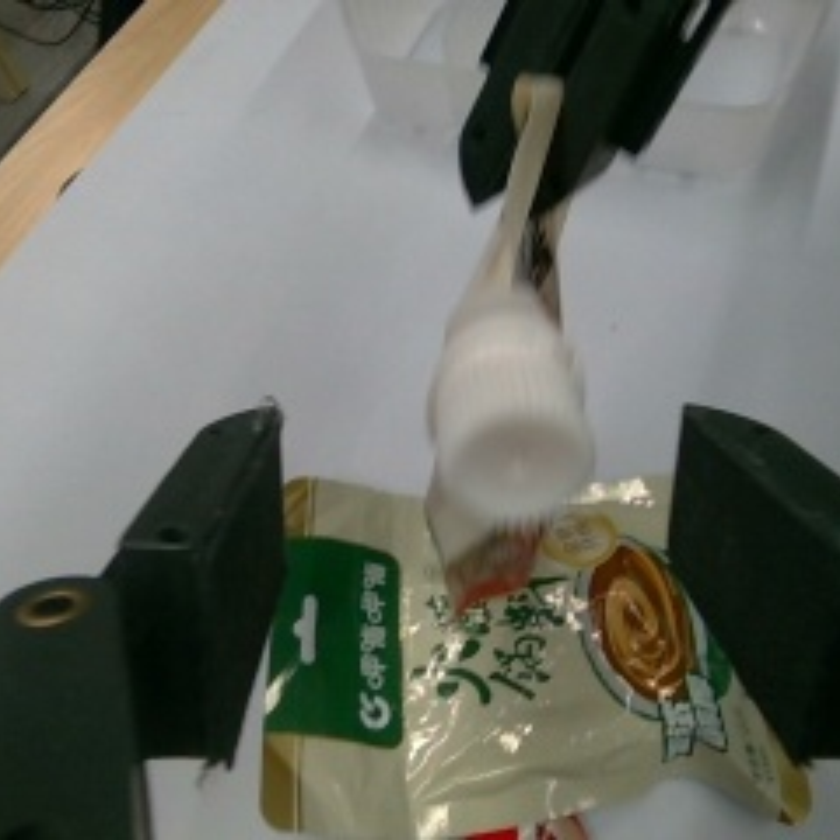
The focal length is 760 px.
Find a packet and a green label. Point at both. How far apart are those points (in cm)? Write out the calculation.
Packet: at (484, 719), depth: about 25.6 cm
Green label: at (334, 698), depth: about 25.1 cm
Gap across the image: about 5.1 cm
Depth gap = 25.6 - 25.1 = 0.5 cm
Distance = sqrt(gap across the image^2 + depth gap^2) = sqrt(5.1^2 + 0.5^2) = 5.1 cm
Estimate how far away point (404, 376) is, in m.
0.349
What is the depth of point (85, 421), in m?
0.361
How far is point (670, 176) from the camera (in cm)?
38.8
